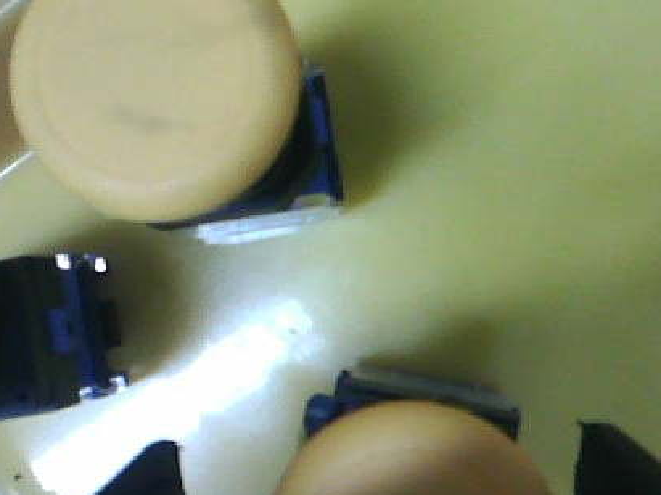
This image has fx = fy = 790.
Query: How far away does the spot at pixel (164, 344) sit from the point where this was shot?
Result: 0.180 metres.
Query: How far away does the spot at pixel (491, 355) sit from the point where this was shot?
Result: 0.172 metres.
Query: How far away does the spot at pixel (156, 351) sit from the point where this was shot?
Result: 0.180 metres.
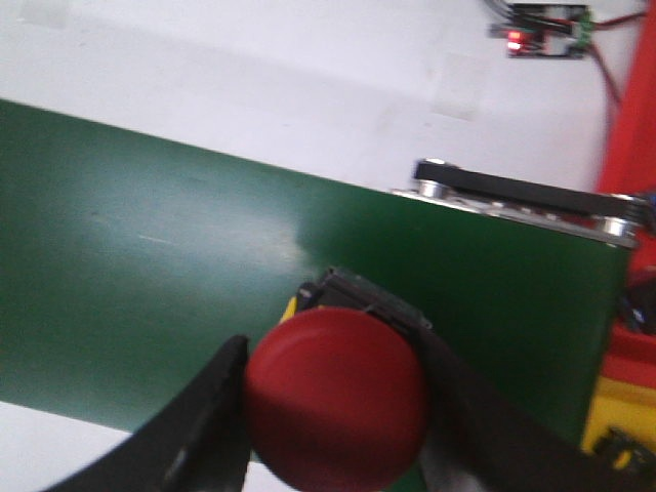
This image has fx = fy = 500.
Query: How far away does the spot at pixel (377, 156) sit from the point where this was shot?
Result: 0.326 metres.
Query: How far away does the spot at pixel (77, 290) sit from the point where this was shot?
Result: 0.256 metres.
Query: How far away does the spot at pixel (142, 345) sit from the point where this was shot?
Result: 0.255 metres.
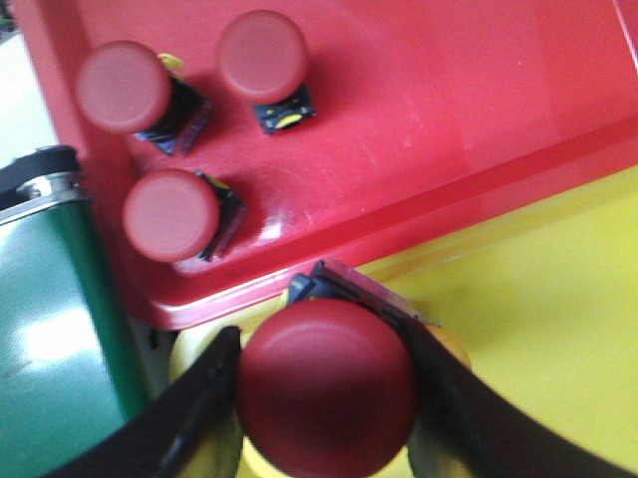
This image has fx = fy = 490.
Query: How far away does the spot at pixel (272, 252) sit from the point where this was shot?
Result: 0.268 metres.
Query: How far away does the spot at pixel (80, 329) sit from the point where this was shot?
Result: 0.209 metres.
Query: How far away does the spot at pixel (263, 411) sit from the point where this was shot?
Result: 0.090 metres.
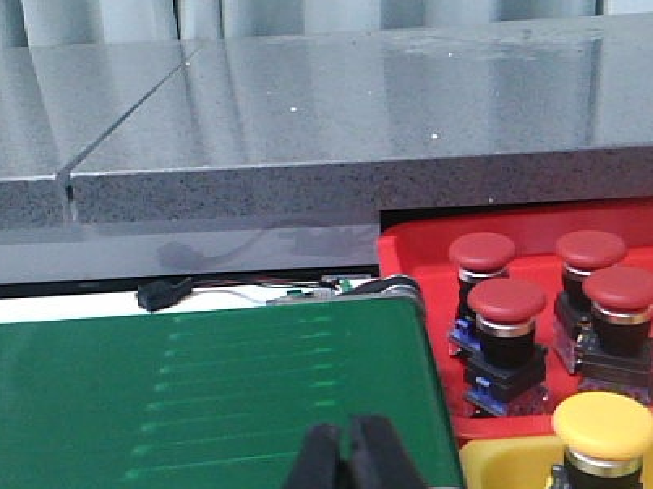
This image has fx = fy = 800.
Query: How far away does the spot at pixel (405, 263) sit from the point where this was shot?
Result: 0.579 metres.
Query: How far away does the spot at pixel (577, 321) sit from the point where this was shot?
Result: 0.442 metres.
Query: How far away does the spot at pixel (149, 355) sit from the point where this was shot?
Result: 0.381 metres.
